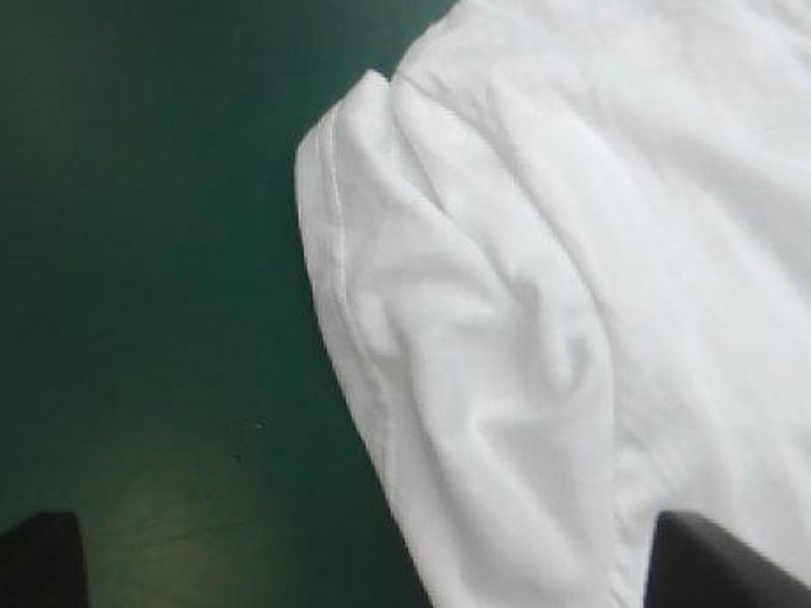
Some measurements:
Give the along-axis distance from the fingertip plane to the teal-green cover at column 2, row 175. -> Roughly 20.5 cm
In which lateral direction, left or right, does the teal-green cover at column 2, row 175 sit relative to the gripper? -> Left
